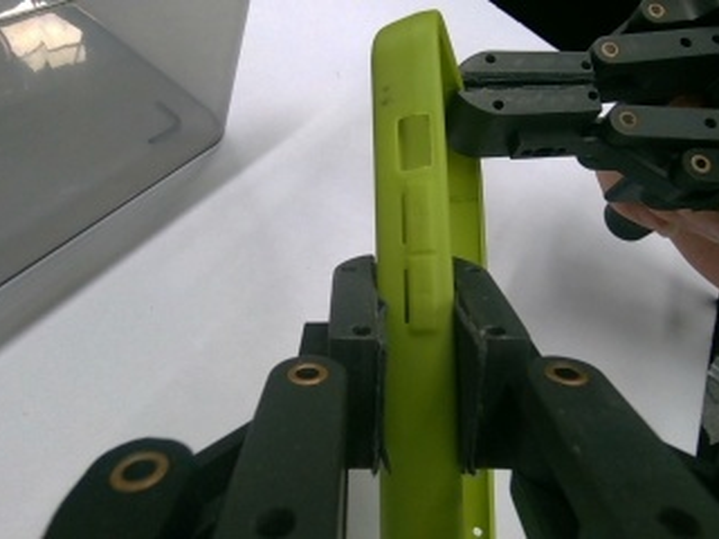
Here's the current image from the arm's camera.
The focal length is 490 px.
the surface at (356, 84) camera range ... 304 millimeters
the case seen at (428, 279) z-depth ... 93 millimeters
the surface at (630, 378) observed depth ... 256 millimeters
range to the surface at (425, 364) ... 87 millimeters
